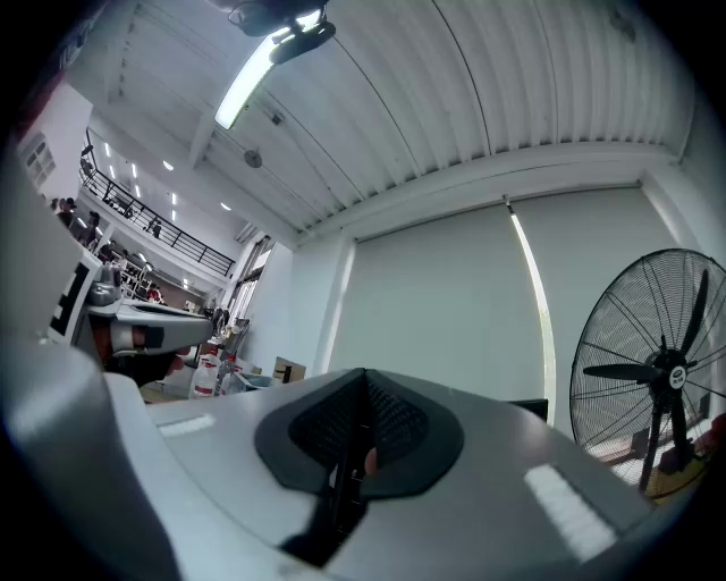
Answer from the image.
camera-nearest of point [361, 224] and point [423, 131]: Point [423, 131].
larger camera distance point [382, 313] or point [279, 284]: Point [279, 284].
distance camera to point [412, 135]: 121 centimeters.
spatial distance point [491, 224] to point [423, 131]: 102 centimeters.
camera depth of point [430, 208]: 160 centimeters.
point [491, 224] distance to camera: 126 centimeters.
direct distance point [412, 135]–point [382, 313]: 165 centimeters.
